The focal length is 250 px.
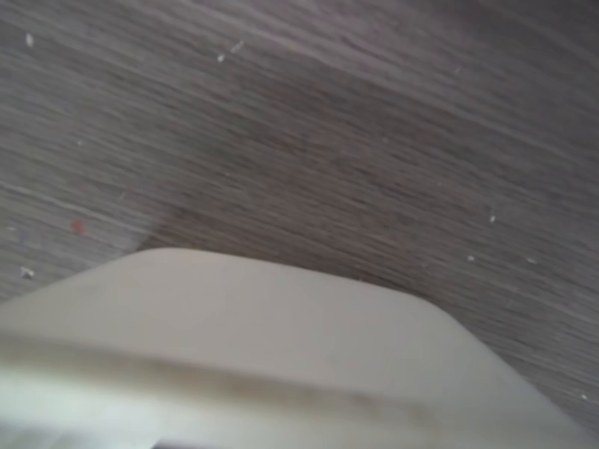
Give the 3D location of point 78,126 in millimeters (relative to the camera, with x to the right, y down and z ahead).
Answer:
(-66, -27, 79)

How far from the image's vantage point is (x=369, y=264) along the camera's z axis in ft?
0.28

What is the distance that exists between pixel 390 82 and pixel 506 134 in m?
0.04

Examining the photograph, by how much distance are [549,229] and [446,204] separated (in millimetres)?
37

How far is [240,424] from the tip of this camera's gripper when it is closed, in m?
0.07

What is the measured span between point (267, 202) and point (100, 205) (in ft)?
0.18

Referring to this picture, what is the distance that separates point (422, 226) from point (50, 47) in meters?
0.12

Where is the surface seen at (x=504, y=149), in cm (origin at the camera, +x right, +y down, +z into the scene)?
(6.5, -2.2, 7.6)

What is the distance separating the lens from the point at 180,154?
0.08m

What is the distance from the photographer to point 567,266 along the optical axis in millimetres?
84

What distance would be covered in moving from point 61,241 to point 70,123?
3.6cm

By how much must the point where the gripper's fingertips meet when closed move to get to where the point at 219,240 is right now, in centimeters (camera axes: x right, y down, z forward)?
(-3.2, -4.6, -0.9)

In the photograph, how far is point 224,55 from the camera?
2.89 inches

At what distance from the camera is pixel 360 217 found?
8.3cm

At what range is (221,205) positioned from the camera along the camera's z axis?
0.08 metres

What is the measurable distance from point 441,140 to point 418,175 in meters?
0.01

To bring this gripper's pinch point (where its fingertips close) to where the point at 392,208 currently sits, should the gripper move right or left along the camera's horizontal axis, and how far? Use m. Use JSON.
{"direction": "right", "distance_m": 0.025}

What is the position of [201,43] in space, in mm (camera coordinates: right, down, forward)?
(-28, -48, 73)

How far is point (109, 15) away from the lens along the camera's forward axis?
72 mm

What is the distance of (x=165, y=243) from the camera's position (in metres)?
0.09

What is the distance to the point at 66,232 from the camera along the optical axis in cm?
8.7
